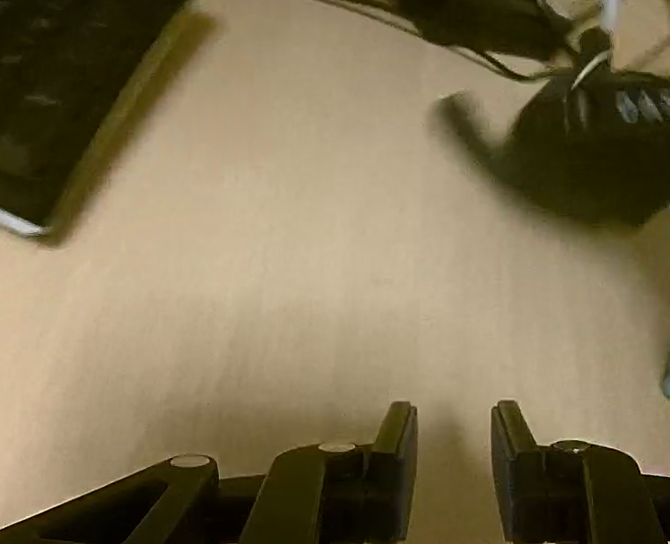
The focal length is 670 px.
**Question:** Assess if the surface at (x=517, y=521) is at a larger distance from the camera than the surface at (x=542, y=367).
Options: Yes | No
**Answer:** No

**Question:** Assess if the surface at (x=311, y=520) is at a larger distance from the camera than the surface at (x=538, y=463).
Options: Yes | No
**Answer:** No

**Question:** Assess if the surface at (x=663, y=373) is at a larger distance from the camera than the surface at (x=109, y=272).
Options: Yes | No
**Answer:** Yes

**Question:** Next, the distance between the surface at (x=538, y=463) and the surface at (x=51, y=262).
Options: 16.0 inches | 6.7 inches | 24.6 inches | 10.4 inches
**Answer:** 6.7 inches

**Question:** From this vantage point, how far off is the surface at (x=51, y=262)?
Options: 8.3 inches | 16.5 inches
**Answer:** 8.3 inches

